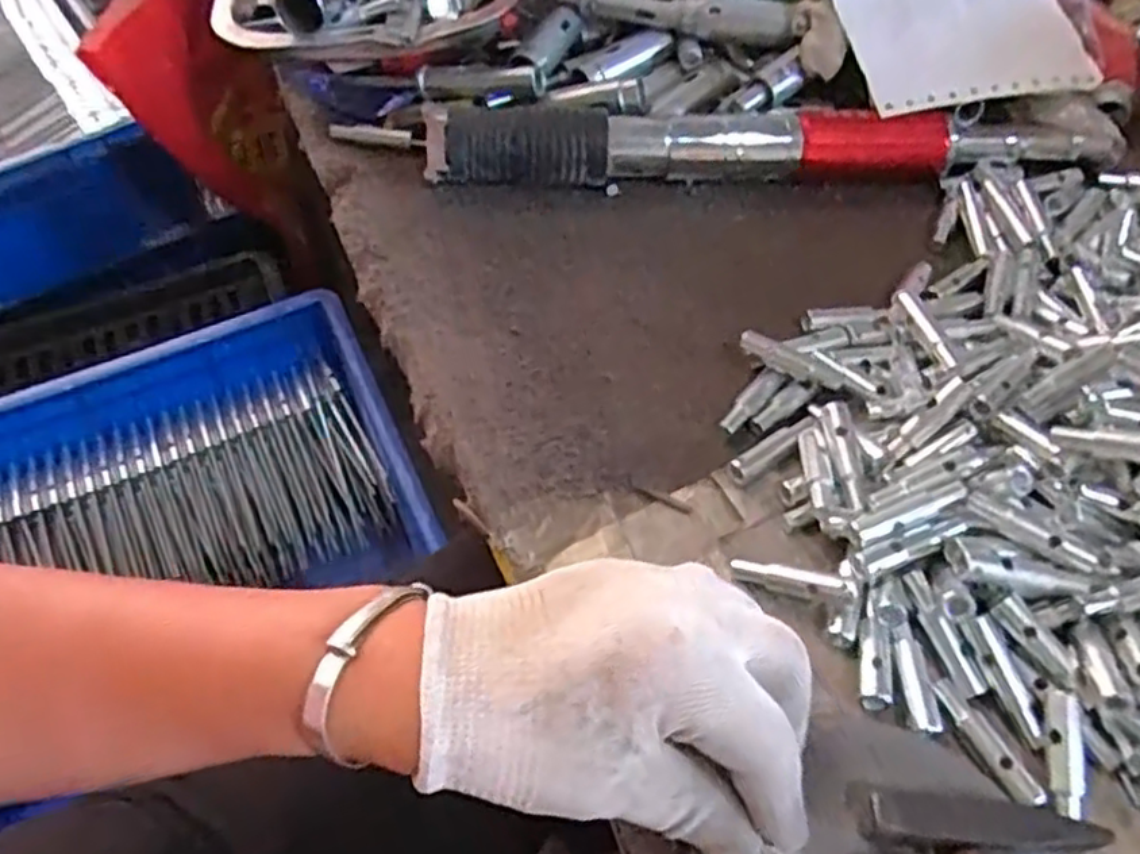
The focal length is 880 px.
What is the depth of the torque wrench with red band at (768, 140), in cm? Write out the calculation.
Edges: (427, 152), (1109, 152)
Physical span: about 39.6 cm
Span in pixels = 1109 - 427 = 682 px
Depth = focal length * physical span / span in pixels = 880 * 39.6 / 682 = 51.1 cm
